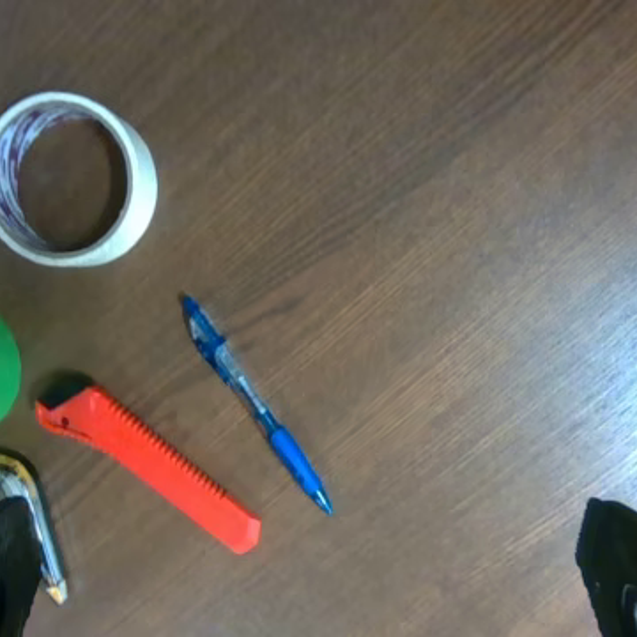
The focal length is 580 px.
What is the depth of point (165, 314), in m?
0.327
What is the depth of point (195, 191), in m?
0.319
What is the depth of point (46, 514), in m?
0.344
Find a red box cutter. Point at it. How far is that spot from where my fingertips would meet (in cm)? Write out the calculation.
Where the fingertips would meet: at (312, 528), depth ≈ 9.5 cm
Red box cutter: at (80, 414), depth ≈ 32.0 cm
Ahead = object depth - fingertip depth = 32.0 - 9.5 = 22.5 cm
Right of the fingertips ≈ -13.0 cm
Down from the fingertips ≈ 2.0 cm
Distance = √(ahead² + right² + down²) = √(22.5² + (-13.0)² + 2.0²) = 26.1 cm
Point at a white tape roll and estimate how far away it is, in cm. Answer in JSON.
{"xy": [45, 108], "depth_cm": 30.4}
